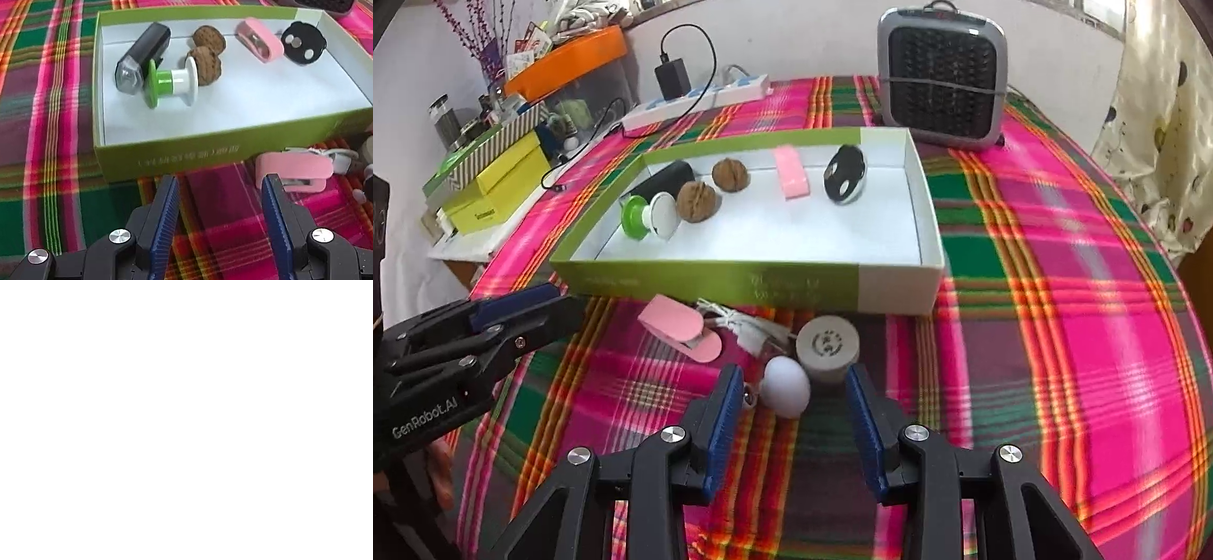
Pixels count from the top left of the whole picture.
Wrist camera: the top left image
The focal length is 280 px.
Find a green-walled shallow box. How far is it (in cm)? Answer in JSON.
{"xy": [220, 154], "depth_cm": 16.3}
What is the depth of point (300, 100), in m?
0.23
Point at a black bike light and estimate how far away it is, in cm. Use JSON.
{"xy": [143, 56], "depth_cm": 19.4}
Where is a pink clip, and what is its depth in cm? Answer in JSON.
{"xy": [293, 172], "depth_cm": 15.5}
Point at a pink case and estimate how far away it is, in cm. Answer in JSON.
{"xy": [260, 41], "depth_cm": 25.5}
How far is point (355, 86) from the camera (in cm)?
25.7
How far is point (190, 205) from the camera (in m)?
0.15
